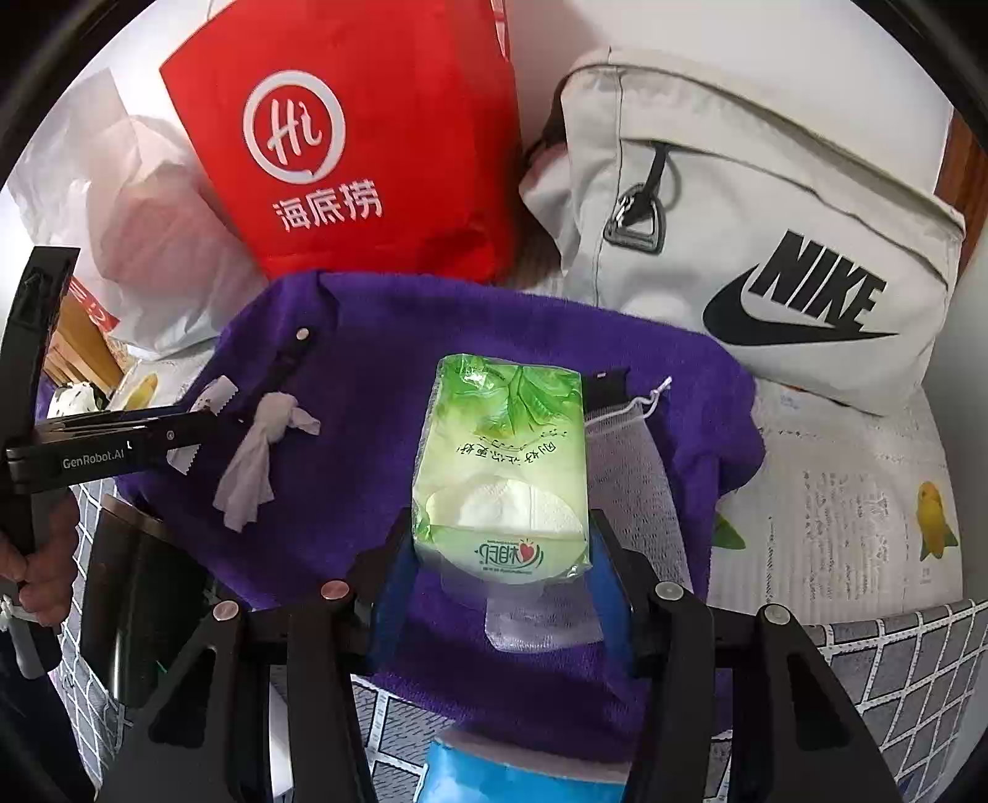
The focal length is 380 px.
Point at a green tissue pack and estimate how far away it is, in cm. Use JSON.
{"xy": [499, 486], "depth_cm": 11.1}
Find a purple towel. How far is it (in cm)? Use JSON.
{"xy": [365, 377], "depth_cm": 23.5}
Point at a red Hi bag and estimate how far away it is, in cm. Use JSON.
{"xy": [355, 134], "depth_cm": 16.2}
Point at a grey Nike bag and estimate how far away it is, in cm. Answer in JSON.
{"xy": [691, 199], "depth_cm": 15.4}
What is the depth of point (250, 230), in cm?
23.8
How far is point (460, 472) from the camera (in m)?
0.113
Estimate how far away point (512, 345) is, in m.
0.230
